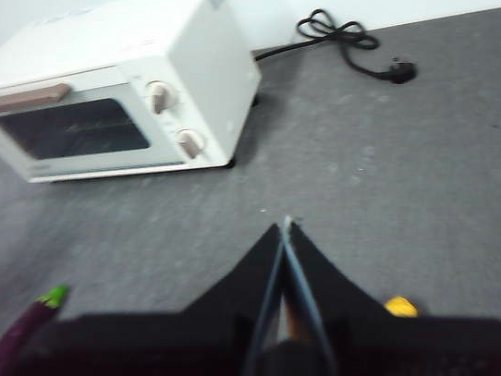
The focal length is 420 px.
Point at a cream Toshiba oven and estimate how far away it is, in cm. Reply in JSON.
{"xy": [137, 84], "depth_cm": 48.1}
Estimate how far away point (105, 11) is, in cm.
60.4
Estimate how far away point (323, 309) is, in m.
0.081
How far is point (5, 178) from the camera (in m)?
0.757
